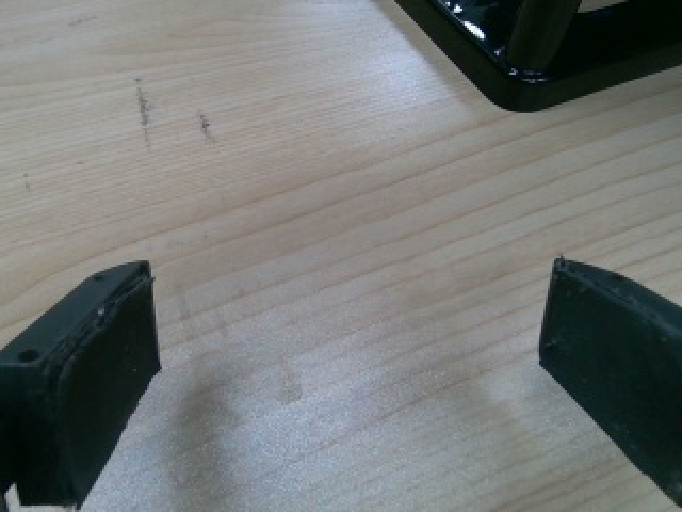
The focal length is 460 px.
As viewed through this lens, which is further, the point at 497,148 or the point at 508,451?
the point at 497,148

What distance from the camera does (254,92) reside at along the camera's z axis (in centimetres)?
17.6

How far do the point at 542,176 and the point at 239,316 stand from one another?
106 mm

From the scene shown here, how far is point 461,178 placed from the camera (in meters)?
0.154

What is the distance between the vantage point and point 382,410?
11.3cm

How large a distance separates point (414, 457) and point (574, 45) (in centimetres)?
15.0

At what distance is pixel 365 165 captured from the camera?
0.156 metres

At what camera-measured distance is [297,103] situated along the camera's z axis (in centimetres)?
17.3

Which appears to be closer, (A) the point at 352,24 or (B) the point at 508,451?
(B) the point at 508,451

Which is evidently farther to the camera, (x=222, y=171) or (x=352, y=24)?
(x=352, y=24)

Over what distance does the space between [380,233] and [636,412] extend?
81mm

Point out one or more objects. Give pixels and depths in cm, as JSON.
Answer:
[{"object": "wooden table", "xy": [273, 161], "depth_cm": 15.7}]

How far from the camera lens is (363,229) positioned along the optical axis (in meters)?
0.142

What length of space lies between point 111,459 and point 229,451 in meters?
0.028

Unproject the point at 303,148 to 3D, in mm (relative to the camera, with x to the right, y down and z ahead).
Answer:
(-13, -37, 160)

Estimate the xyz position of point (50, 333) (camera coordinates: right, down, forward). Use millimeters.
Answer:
(-42, 11, 63)

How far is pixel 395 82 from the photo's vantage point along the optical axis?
18.0cm

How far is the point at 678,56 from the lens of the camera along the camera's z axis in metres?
0.182
